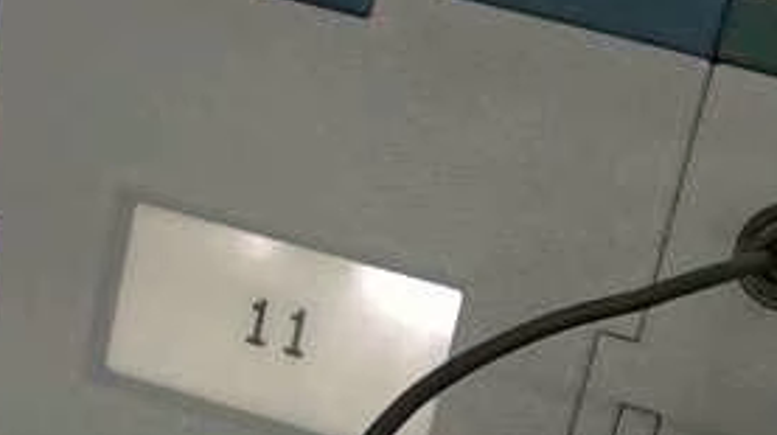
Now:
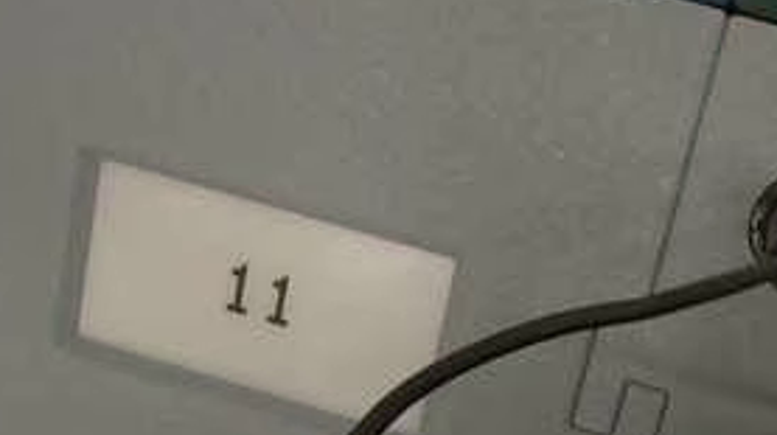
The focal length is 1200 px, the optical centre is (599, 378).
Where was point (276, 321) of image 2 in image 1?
[292, 352]
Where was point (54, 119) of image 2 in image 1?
[95, 165]
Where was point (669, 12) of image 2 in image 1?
[658, 62]
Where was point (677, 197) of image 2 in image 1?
[667, 230]
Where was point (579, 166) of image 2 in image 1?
[577, 203]
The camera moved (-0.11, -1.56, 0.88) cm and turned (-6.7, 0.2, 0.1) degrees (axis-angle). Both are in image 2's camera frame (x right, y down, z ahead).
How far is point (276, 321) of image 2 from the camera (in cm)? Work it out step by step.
Match in image 1: (292, 352)
Lens distortion: small
With the camera's turn undone = (292, 352) rotated by (6.7, -0.2, -0.1) degrees = (284, 211)
Parallax in y = 211 − 321 = -110 px
Pixels from centre = 211 − 378 = -167 px
Depth = (focal length × move down − pixels from centre × move ahead) / parallax = (1200 × (-1.56) − (-167) × 0.88) / (-110) = (-1872 − (-146.96)) / (-110) = -1725.04 / (-110) = 15.7 cm
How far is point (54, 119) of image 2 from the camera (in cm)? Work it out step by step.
Match in image 1: (95, 165)
Lens distortion: small
With the camera's turn undone = (95, 165) rotated by (6.7, -0.2, -0.1) degrees = (75, 17)
Parallax in y = 17 − 119 = -102 px
Pixels from centre = 17 − 378 = -361 px
Depth = (focal length × move down − pixels from centre × move ahead) / parallax = (1200 × (-1.56) − (-361) × 0.88) / (-102) = (-1872 − (-317.68)) / (-102) = -1554.32 / (-102) = 15.2 cm
